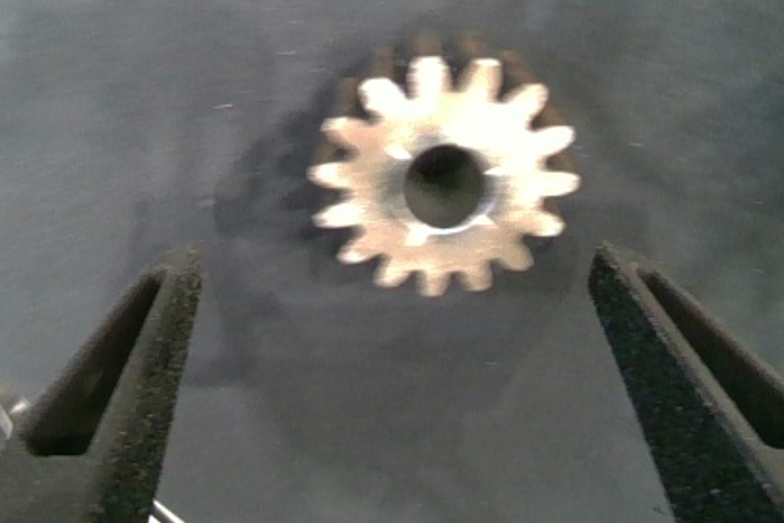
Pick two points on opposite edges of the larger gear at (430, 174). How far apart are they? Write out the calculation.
Real size ≈ 3.6 cm
Endpoints: (321, 185), (546, 164)
Size in pixels = √((546 - 321)² + (185 - 164)²) = 226 px
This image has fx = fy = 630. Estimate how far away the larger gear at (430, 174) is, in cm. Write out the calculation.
Distance = focal length · real size / size in pixels = 630 · 3.6 / 226 = 10.0 cm
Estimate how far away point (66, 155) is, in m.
0.13
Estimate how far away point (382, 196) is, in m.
0.10
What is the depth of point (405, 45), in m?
0.11
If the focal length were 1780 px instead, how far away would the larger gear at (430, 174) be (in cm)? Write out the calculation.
Distance = focal length · real size / size in pixels = 1780 · 3.6 / 226 = 28.4 cm
